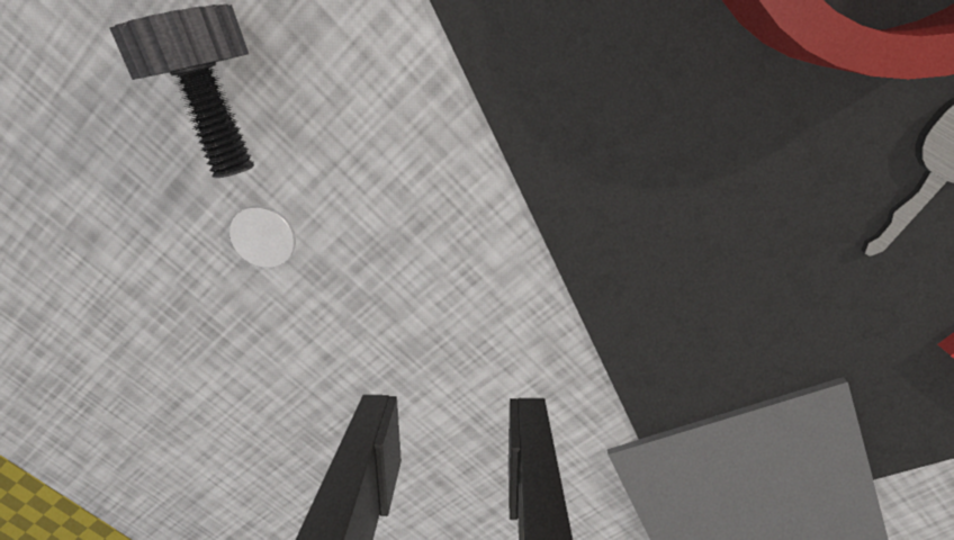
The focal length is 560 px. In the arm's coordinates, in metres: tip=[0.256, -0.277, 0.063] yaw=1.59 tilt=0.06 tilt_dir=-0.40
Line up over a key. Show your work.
Key: pixel (933, 179)
Where the gripper would land: (471, 309)
Gap right in the image ≈ 0.129 m
Gap up in the image ≈ 0.047 m
Image right, in the arm's axes = (cos(yaw), sin(yaw)) = (cos(1.59), sin(1.59)) = (-0.019, 1.000)
Image up, in the arm's axes = (-sin(yaw), cos(yaw)) = (-1.000, -0.019)
Move = gap right × image right + gap up × image up = 0.129 × (-0.019, 1.000) + 0.047 × (-1.000, -0.019) = (-0.049, 0.128) m
Goal = tip + move = (0.256, -0.277) + (-0.049, 0.128) = (0.207, -0.149) m
Distance to move = √((-0.049)² + 0.128²) = 0.137 m
Lined up before the move (within 0.02 m)? 0.137 ≥ 0.02, so no
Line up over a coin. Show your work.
Coin: pixel (262, 236)
Where the gripper would land: (471, 309)
Gap right in the image ≈ -0.066 m
Gap up in the image ≈ 0.025 m
Image right, in the arm's axes = (cos(yaw), sin(yaw)) = (cos(1.59), sin(1.59)) = (-0.019, 1.000)
Image up, in the arm's axes = (-sin(yaw), cos(yaw)) = (-1.000, -0.019)
Move = gap right × image right + gap up × image up = -0.066 × (-0.019, 1.000) + 0.025 × (-1.000, -0.019) = (-0.024, -0.066) m
Goal = tip + move = (0.256, -0.277) + (-0.024, -0.066) = (0.232, -0.343) m
Distance to move = √((-0.024)² + (-0.066)²) = 0.070 m
Lined up before the move (within 0.02 m)? 0.070 ≥ 0.02, so no
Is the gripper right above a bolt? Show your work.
Bolt: pixel (186, 48)
Where the gripper would land: (471, 309)
Gap right in the image ≈ -0.063 m
Gap up in the image ≈ 0.082 m
Image right, in the arm's axes = (cos(yaw), sin(yaw)) = (cos(1.59), sin(1.59)) = (-0.019, 1.000)
Image up, in the arm's axes = (-sin(yaw), cos(yaw)) = (-1.000, -0.019)
Move = gap right × image right + gap up × image up = -0.063 × (-0.019, 1.000) + 0.082 × (-1.000, -0.019) = (-0.081, -0.065) m
Goal = tip + move = (0.256, -0.277) + (-0.081, -0.065) = (0.175, -0.342) m
Distance to move = √((-0.081)² + (-0.065)²) = 0.104 m
Lined up (within 0.02 m)? 0.104 ≥ 0.02, so no
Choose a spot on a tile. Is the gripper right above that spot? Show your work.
Tile: pixel (757, 474)
Where the gripper would land: (471, 309)
Gap right in the image ≈ 0.104 m
Gap up in the image ≈ -0.064 m
Image right, in the arm's axes = (cos(yaw), sin(yaw)) = (cos(1.59), sin(1.59)) = (-0.019, 1.000)
Image up, in the arm's axes = (-sin(yaw), cos(yaw)) = (-1.000, -0.019)
Move = gap right × image right + gap up × image up = 0.104 × (-0.019, 1.000) + (-0.064) × (-1.000, -0.019) = (0.062, 0.105) m
Goal = tip + move = (0.256, -0.277) + (0.062, 0.105) = (0.318, -0.172) m
Distance to move = √(0.062² + 0.105²) = 0.122 m
Lined up (within 0.02 m)? 0.122 ≥ 0.02, so no
